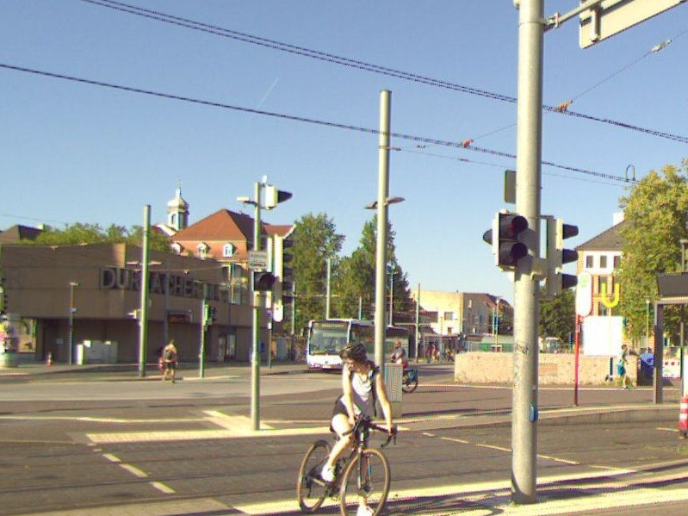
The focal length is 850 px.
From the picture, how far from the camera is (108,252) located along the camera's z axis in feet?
194

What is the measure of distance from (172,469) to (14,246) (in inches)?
2113

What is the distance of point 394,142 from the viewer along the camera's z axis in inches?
794

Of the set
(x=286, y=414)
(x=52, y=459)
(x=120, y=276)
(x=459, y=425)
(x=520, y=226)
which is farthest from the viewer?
(x=120, y=276)

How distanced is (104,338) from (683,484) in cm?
5148

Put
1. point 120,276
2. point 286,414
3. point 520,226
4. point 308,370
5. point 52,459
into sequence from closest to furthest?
point 520,226 → point 52,459 → point 286,414 → point 308,370 → point 120,276

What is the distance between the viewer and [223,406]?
19.6 metres

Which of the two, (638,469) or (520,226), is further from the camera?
(638,469)

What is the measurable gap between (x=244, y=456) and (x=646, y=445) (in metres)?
6.69

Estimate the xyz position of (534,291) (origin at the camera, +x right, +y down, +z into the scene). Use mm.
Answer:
(2069, 338, 9035)

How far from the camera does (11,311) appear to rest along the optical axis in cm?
5033

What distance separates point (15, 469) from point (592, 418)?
12.1 m

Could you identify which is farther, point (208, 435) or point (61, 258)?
point (61, 258)

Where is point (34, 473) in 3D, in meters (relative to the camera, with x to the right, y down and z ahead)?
(-3.69, 2.55, 11.11)

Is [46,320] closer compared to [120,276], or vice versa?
[120,276]

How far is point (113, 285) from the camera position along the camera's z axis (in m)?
58.9

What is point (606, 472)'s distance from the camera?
34.2ft

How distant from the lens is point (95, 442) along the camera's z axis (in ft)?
47.3

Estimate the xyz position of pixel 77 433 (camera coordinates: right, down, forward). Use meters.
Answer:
(-4.33, 2.83, 15.02)

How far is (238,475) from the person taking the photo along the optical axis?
10927mm

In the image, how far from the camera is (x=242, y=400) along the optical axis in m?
20.8

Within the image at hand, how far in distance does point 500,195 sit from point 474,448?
5.73m

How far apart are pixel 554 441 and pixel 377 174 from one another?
7971 millimetres
